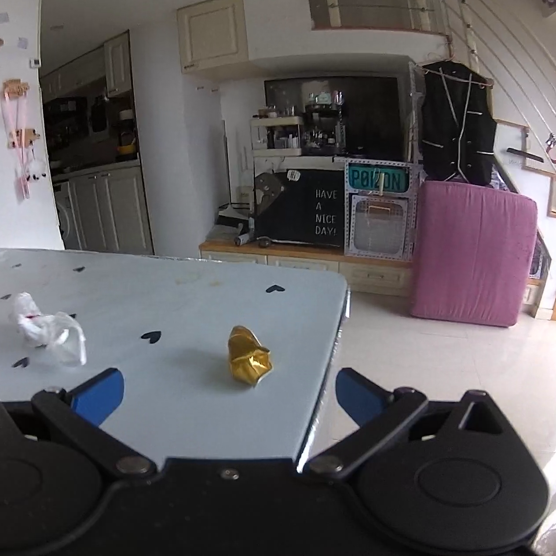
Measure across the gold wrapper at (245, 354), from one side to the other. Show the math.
True size ~ 3.8 cm
Edge pixels: (230, 370), (259, 342)
Size in the image = sqrt((259 - 230)**2 + (370 - 342)**2) = 40 px
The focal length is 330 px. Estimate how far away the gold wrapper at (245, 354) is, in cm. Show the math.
Depth = focal length * true size / size in the image = 330 * 3.8 / 40 = 31.4 cm
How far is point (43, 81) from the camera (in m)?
2.32
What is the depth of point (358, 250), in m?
1.86
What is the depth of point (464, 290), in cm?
144.7
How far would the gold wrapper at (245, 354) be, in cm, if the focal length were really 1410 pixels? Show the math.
Depth = focal length * true size / size in the image = 1410 * 3.8 / 40 = 133.9 cm
